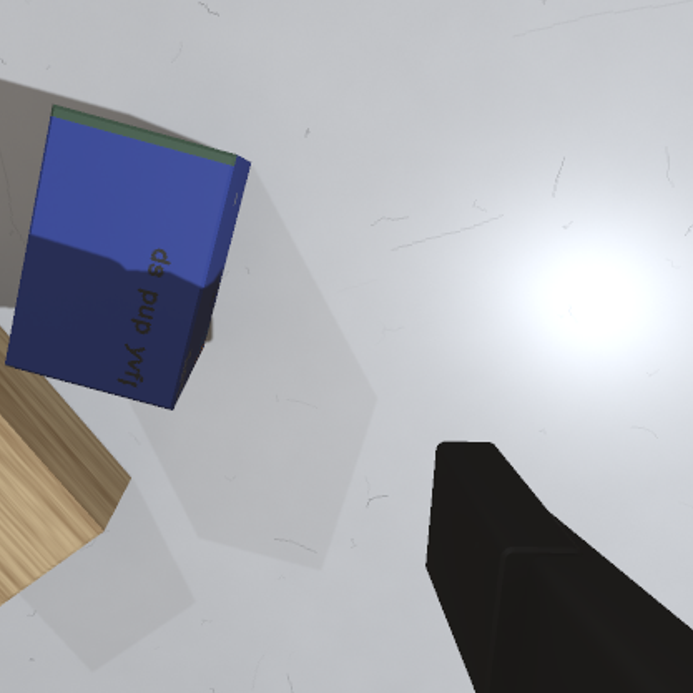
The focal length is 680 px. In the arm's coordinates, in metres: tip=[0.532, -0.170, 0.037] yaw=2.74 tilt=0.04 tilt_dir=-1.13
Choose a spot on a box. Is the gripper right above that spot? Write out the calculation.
Box: pixel (123, 256)
Going straight down, the gripper lands at: (215, 351)
Error right in the image ≈ -0.014 m
Error up in the image ≈ 0.041 m
Image right, in the arm's axes = (cos(yaw), sin(yaw)) = (cos(2.74), sin(2.74)) = (-0.920, 0.391)
Image up, in the arm's axes = (-sin(yaw), cos(yaw)) = (-0.391, -0.920)
Move = error right · image right + error up · image up = -0.014 · (-0.920, 0.391) + 0.041 · (-0.391, -0.920) = (-0.003, -0.043) m
New position = tip + move = (0.532, -0.170) + (-0.003, -0.043) = (0.529, -0.213) m
Length of the move = √((-0.003)² + (-0.043)²) = 0.043 m
Lined up (within 0.02 m)? 0.043 ≥ 0.02, so no
